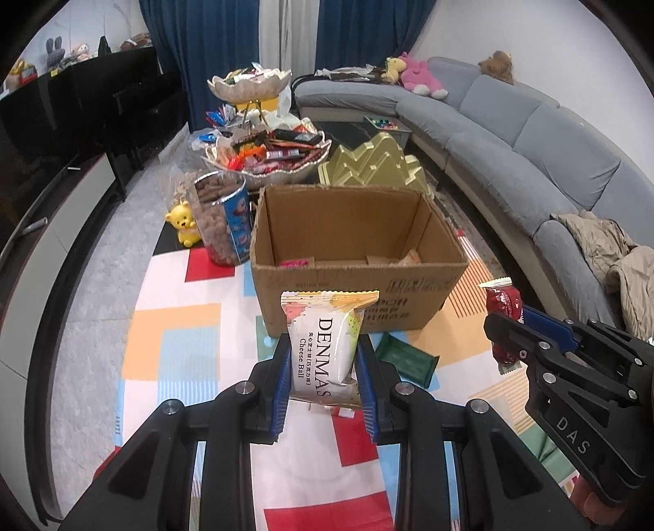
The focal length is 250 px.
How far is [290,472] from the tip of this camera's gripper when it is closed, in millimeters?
230

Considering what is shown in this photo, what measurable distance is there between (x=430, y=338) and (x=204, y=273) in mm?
393

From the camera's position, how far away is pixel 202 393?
0.288 m

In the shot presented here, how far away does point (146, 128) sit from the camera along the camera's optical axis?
1264mm

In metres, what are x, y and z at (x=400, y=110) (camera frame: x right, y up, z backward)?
(0.551, 1.210, -1.466)

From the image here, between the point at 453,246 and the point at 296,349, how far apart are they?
250 mm

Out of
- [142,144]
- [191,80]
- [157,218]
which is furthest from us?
[191,80]

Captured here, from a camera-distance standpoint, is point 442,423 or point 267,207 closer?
point 442,423

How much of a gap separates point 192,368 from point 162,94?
7.334 ft

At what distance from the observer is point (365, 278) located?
0.244m

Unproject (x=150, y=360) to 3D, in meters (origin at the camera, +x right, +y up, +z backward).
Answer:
(-0.268, -0.127, -0.305)

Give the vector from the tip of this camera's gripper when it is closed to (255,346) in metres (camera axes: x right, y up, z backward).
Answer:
(-0.096, -0.063, -0.206)

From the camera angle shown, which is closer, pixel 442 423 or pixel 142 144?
pixel 442 423

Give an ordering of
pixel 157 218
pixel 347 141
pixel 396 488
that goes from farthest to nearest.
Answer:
pixel 157 218 → pixel 347 141 → pixel 396 488

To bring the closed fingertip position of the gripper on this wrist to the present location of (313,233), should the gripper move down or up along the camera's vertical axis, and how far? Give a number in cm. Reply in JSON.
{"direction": "up", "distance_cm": 10.3}

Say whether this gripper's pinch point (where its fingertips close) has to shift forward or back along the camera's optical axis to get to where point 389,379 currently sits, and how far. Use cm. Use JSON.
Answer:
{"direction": "back", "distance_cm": 4.5}

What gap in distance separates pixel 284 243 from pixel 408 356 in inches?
9.94

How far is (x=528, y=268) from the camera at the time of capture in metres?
0.776

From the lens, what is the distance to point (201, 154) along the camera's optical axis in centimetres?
50.2

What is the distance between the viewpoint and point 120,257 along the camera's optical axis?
37.46 inches

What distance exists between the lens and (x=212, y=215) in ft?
1.090

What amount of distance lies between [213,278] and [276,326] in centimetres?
17.1

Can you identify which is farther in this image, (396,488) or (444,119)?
(444,119)

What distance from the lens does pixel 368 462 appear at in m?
0.246

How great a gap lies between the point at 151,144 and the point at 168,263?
2.070 meters

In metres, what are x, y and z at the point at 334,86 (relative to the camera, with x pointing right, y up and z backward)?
(0.073, 1.408, -1.458)

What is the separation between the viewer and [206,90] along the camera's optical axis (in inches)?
67.26
